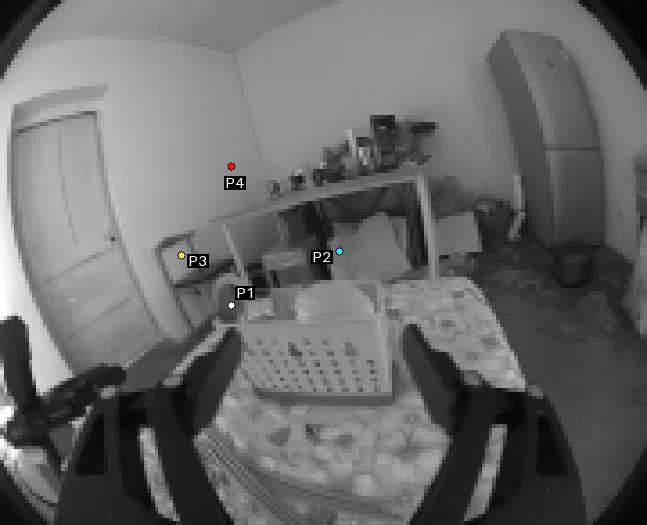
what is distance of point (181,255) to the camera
about 1.68m
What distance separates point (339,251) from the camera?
about 1.52m
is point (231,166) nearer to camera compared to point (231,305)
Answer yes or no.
no
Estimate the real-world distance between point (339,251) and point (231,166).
about 1.47m
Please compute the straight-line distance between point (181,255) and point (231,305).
about 1.69m
